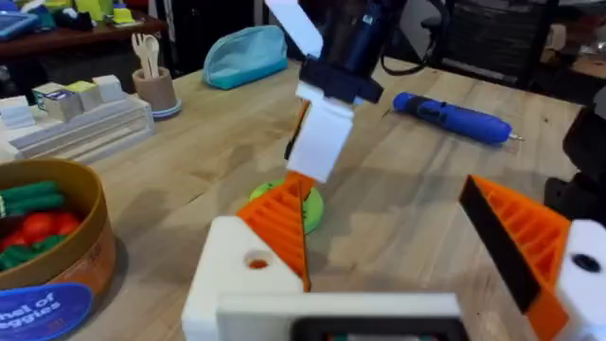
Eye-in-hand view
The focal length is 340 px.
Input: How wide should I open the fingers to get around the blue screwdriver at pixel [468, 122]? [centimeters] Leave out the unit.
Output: 4
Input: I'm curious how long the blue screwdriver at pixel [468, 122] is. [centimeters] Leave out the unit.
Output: 23
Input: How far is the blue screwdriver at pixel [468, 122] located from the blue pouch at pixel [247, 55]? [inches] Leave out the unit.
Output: 18
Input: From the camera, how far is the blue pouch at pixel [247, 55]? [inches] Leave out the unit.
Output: 28
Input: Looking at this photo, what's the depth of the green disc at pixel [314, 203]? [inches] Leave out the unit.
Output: 16
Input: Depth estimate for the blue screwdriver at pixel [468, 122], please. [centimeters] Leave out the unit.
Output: 58
